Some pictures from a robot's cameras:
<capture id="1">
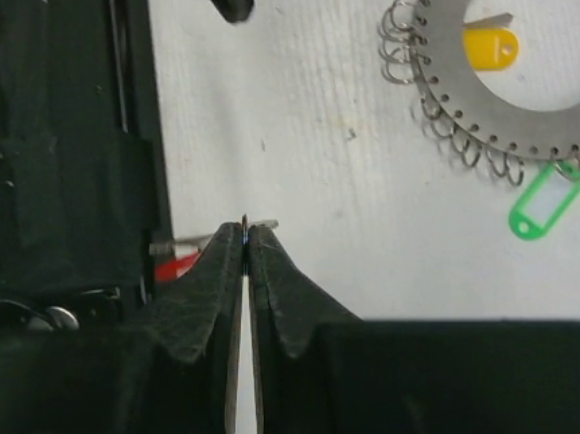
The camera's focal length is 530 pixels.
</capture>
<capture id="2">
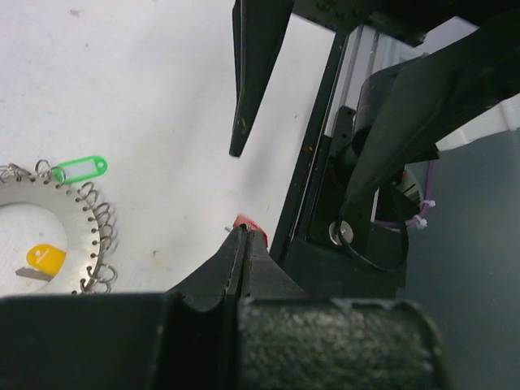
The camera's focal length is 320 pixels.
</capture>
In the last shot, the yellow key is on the left.
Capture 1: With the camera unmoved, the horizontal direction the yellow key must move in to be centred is left.
